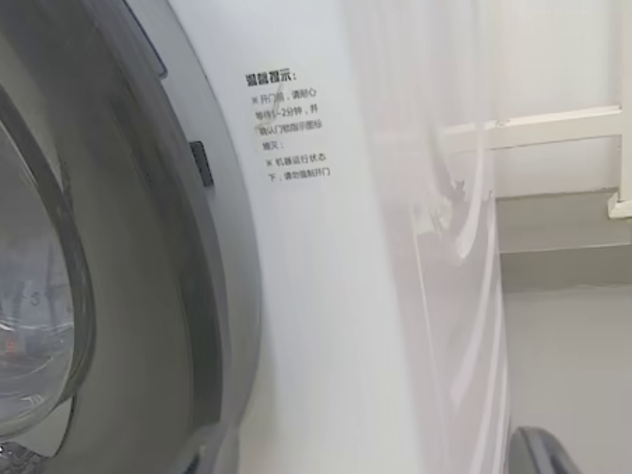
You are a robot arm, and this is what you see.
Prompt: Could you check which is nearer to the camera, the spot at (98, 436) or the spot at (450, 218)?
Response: The spot at (98, 436)

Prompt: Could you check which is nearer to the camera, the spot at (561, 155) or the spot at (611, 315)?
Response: The spot at (611, 315)

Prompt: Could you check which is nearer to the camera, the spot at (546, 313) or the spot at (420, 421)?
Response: The spot at (420, 421)

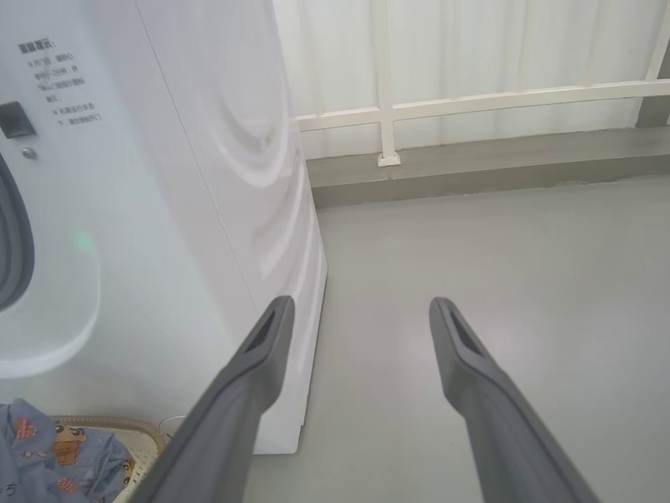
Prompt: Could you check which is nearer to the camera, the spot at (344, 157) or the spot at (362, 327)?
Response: The spot at (362, 327)

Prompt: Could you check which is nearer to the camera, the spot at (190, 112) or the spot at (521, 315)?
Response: The spot at (190, 112)

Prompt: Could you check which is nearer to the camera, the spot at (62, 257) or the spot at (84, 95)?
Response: The spot at (84, 95)

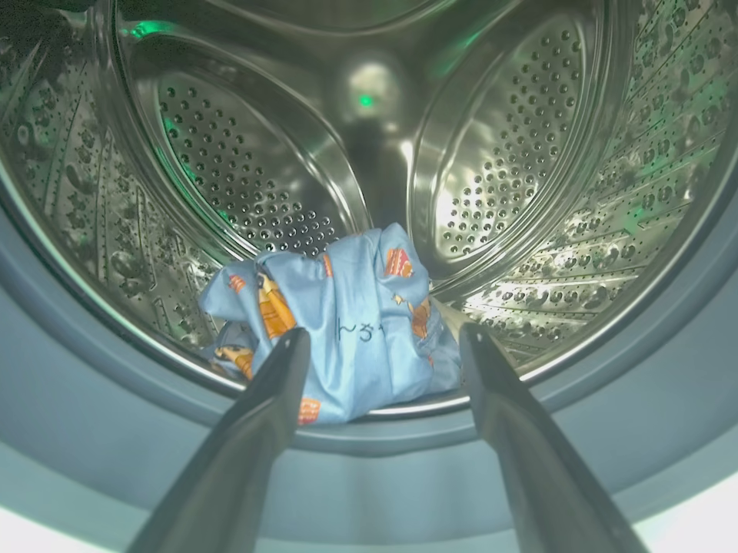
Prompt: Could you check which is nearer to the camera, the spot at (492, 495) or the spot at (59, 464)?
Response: The spot at (59, 464)

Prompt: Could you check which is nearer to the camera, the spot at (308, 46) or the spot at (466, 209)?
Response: The spot at (308, 46)

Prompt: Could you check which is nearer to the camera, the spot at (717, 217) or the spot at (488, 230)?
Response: The spot at (717, 217)

